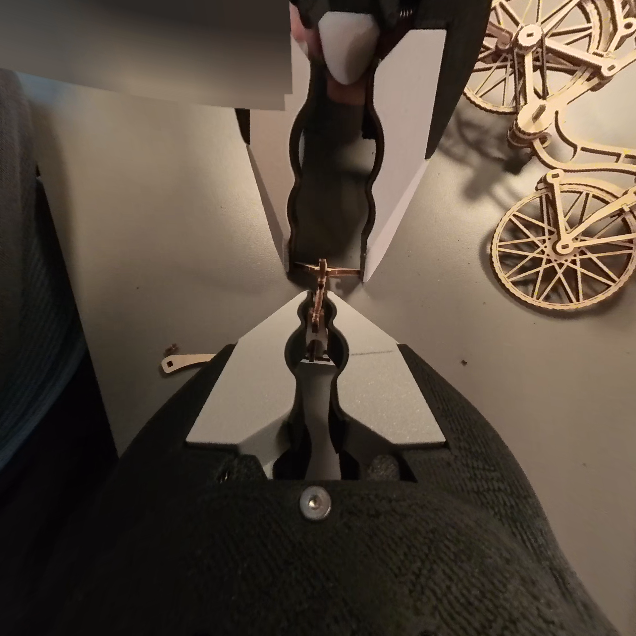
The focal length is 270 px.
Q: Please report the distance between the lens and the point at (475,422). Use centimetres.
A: 6.9 cm
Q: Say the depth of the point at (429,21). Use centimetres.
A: 9.5 cm
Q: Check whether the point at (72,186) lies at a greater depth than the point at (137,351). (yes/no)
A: Yes
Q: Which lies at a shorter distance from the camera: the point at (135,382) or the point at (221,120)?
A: The point at (135,382)
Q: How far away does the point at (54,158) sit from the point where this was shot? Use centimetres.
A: 18.6 cm
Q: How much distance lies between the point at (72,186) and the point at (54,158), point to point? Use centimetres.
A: 2.9 cm
